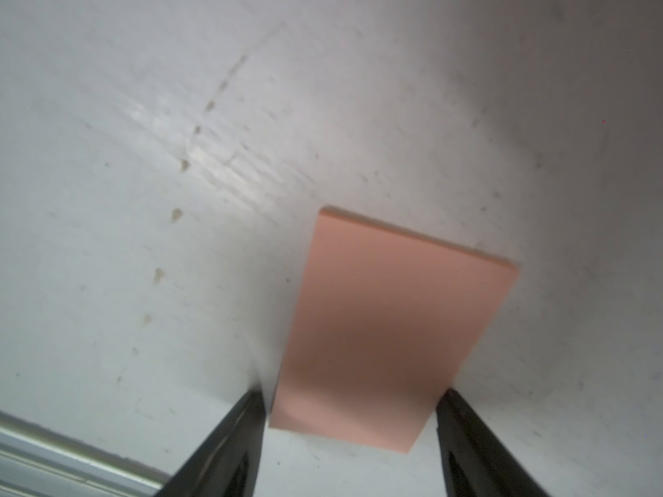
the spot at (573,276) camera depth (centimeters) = 6.4
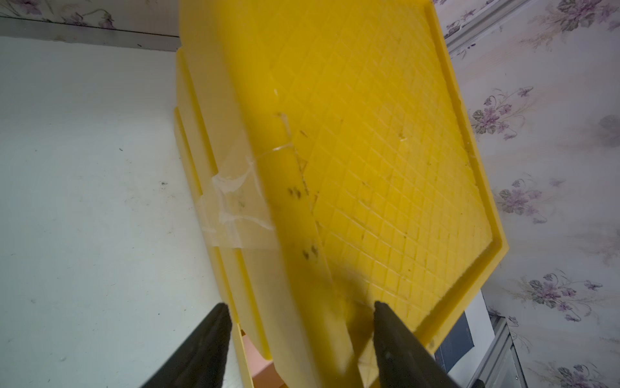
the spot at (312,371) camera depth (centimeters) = 8.1
